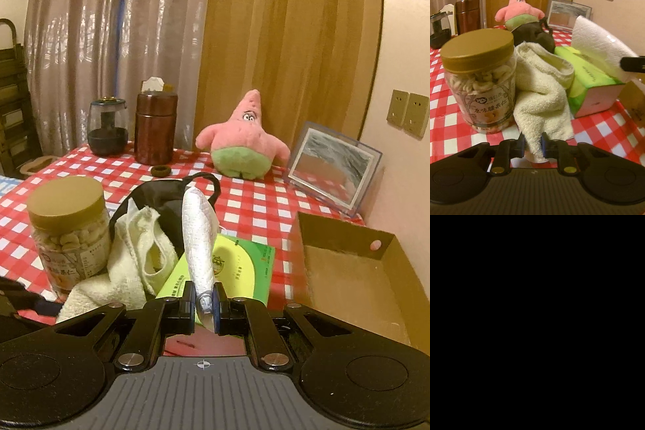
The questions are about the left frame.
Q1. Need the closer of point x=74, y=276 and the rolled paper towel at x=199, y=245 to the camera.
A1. The rolled paper towel at x=199, y=245 sits closer.

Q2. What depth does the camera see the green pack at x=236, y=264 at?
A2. It's 24.2 cm away.

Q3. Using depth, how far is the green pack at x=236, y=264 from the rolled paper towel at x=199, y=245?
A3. Roughly 10.0 cm in a straight line.

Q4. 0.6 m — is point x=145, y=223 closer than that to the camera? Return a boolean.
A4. true

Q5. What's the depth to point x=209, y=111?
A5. Estimated at 68.0 cm.

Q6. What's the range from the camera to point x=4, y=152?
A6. 146.4 cm from the camera.

